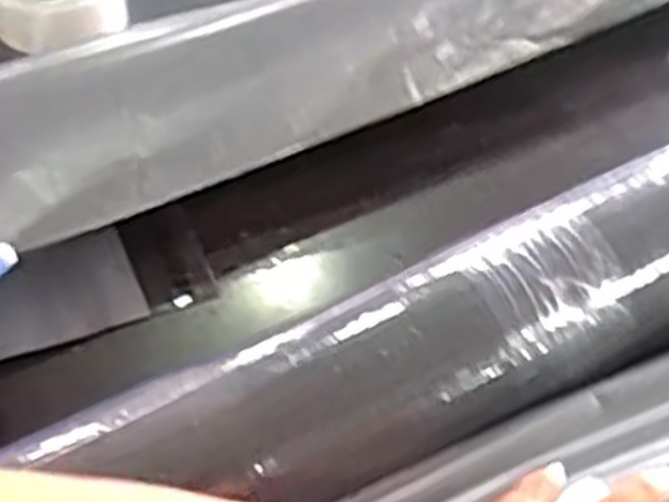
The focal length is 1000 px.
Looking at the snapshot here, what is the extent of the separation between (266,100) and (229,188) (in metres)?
0.072

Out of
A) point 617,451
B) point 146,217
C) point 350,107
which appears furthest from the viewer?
point 350,107

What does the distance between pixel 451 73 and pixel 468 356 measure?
0.331 meters

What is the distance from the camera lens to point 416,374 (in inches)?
21.89

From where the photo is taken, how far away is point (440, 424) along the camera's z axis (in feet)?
1.843

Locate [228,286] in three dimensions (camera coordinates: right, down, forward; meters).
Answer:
(-0.078, 0.026, 0.734)

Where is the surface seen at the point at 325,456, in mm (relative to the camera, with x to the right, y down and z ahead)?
(-5, 112, 540)

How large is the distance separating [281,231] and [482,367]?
0.249 meters

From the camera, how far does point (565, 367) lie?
1.945 ft

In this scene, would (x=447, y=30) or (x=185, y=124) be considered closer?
(x=185, y=124)

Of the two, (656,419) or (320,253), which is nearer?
(656,419)

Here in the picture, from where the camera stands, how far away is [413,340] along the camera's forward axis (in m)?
0.558

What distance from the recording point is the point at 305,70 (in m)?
0.770

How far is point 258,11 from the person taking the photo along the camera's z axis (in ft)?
2.562

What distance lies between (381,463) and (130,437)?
141 millimetres

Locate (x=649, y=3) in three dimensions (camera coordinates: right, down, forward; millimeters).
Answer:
(291, -229, 940)

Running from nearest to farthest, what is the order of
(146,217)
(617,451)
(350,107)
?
(617,451)
(146,217)
(350,107)

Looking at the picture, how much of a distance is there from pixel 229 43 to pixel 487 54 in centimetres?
21.8

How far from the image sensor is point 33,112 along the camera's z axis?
2.310 feet

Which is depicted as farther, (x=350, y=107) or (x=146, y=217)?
(x=350, y=107)

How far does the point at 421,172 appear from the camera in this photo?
829mm

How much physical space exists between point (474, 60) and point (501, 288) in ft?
1.015

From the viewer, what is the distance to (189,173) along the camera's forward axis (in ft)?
2.392
